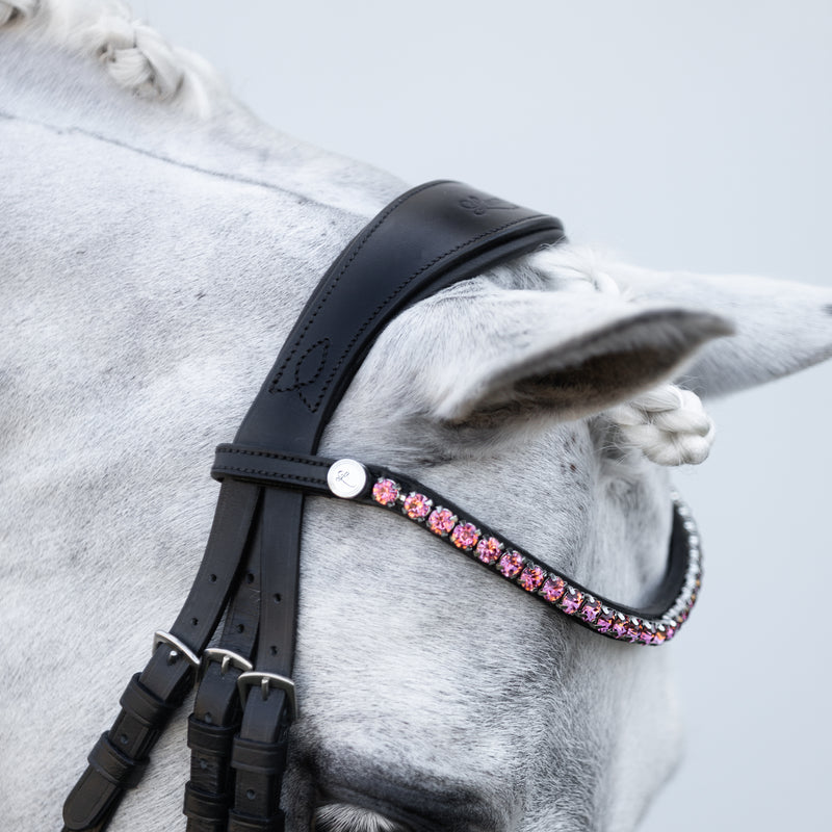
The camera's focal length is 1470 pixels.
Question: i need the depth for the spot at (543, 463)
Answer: 633 millimeters

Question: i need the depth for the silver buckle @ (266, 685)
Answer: 601 millimeters

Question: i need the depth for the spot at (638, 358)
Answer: 533 millimeters

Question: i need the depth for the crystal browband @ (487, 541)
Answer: 610 millimeters

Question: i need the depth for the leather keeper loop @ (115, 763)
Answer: 616 millimeters

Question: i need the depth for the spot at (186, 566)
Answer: 627 millimeters

